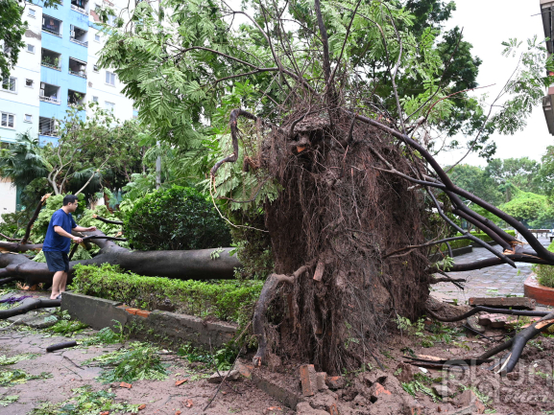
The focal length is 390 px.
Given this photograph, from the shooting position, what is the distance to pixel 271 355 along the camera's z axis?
140 inches

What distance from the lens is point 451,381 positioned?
134 inches

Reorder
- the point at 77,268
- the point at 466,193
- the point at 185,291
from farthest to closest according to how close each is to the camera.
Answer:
the point at 77,268
the point at 185,291
the point at 466,193

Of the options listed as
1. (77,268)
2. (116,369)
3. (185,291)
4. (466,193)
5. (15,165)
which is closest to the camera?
(466,193)

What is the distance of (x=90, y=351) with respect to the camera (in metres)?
4.94

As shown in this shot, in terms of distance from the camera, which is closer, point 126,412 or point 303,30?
point 126,412

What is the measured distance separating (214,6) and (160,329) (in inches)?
196

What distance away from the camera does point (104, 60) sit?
18.9 ft

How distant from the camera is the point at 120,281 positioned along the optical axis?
5.90 meters

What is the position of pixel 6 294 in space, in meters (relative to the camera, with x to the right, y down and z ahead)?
(-5.83, 1.88, 8.46)

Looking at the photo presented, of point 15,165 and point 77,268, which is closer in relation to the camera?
point 77,268

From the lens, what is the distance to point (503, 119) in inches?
185

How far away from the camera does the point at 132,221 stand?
23.7 ft

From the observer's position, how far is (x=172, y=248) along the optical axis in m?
7.24

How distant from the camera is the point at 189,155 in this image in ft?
21.4

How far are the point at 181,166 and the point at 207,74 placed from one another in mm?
1650

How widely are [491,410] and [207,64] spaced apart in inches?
243

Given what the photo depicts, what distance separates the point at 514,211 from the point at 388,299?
76.6 m

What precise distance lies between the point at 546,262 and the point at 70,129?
76.9 ft

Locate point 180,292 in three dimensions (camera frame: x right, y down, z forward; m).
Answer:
(-1.25, 1.11, 5.10)

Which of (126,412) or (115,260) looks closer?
(126,412)

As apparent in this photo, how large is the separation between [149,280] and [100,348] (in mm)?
1045

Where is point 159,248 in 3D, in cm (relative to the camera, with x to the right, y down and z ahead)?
(-219, 77, 730)
